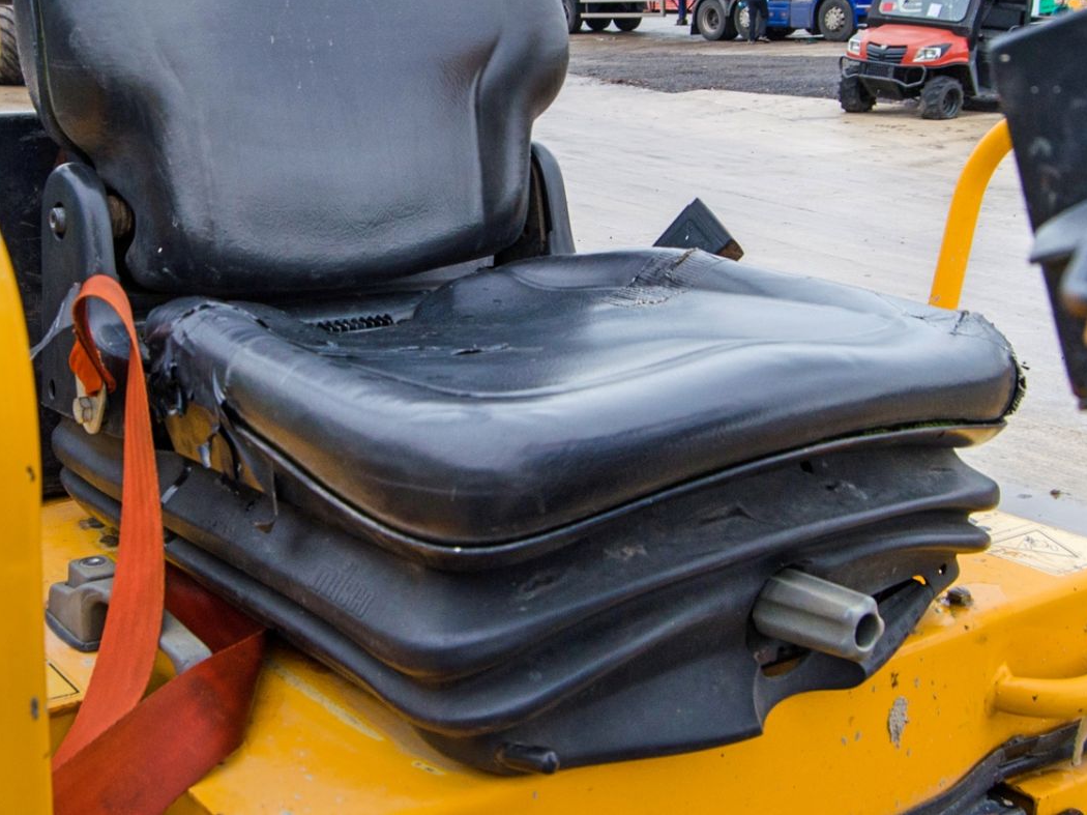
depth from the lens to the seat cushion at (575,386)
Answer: 48.7 in.
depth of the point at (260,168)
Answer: 61.1 in.
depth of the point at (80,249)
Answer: 59.1 in.
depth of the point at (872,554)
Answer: 49.4 in.
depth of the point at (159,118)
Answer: 59.8 in.
